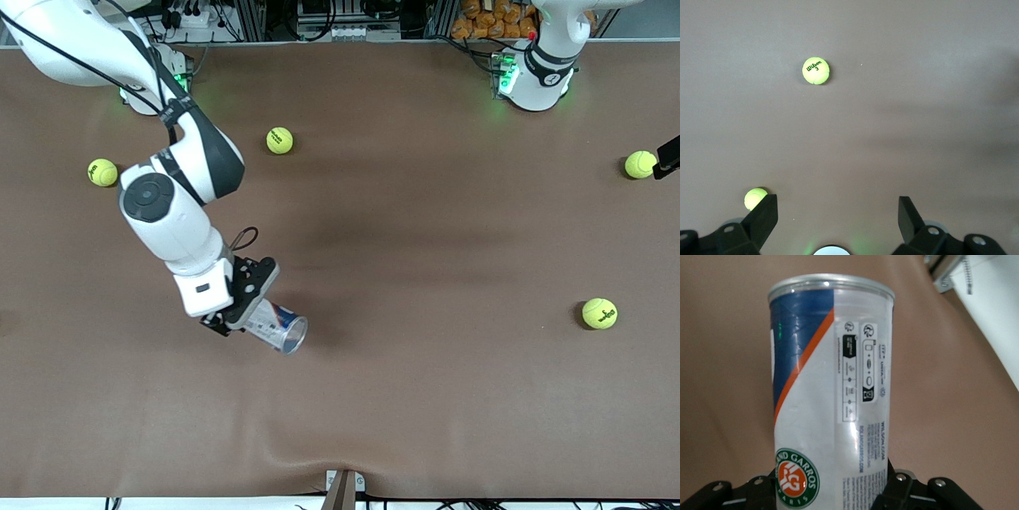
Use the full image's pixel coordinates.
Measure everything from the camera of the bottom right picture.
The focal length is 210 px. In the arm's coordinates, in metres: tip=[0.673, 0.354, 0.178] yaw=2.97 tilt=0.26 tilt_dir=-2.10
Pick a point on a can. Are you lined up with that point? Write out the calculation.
Can: pixel (831, 393)
Going straight down, the gripper lands at: (837, 458)
Offset right in the picture ≈ -0.005 m
Offset up in the picture ≈ 0.045 m
Picture right, in the arm's axes = (cos(yaw), sin(yaw)) = (cos(2.97), sin(2.97)) = (-0.985, 0.171)
Picture up, in the arm's axes = (-sin(yaw), cos(yaw)) = (-0.171, -0.985)
Move = offset right × picture right + offset up × picture up = -0.005 × (-0.985, 0.171) + 0.045 × (-0.171, -0.985) = (-0.003, -0.045) m
Target = tip + move = (0.673, 0.354) + (-0.003, -0.045) = (0.670, 0.309) m
Distance to move = √((-0.003)² + (-0.045)²) = 0.045 m
Lined up (within 0.02 m)? 0.045 ≥ 0.02, so no
